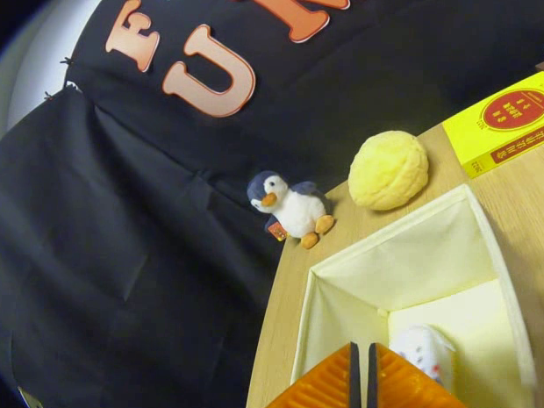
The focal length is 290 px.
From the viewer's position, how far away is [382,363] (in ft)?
0.34

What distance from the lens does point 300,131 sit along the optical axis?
810mm

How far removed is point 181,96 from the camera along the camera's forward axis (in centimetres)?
83.9

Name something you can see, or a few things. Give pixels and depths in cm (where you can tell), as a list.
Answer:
- cream fabric storage box (504, 279)
- round yellow plush (389, 169): 45.0 cm
- white shoe (425, 351)
- yellow book (517, 120): 32.8 cm
- penguin plush (293, 209): 65.9 cm

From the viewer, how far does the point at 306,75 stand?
2.217 feet

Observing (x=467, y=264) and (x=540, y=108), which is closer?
(x=467, y=264)

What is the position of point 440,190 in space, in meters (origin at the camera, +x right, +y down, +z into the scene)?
(0.288, -0.032, 0.439)

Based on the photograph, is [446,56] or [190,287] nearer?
[446,56]

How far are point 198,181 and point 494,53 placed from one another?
1.02 meters

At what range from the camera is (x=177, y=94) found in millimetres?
838

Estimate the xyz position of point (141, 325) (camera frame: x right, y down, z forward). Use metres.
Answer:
(-0.454, 0.412, 0.789)

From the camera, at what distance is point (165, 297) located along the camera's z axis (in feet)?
2.89

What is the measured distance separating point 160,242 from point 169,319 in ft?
0.97

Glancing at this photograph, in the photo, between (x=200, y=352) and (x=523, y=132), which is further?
(x=200, y=352)

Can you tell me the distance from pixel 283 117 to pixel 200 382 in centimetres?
99.6

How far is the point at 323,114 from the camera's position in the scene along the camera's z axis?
0.75m

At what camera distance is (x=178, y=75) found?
787 millimetres

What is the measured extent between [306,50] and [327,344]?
706mm
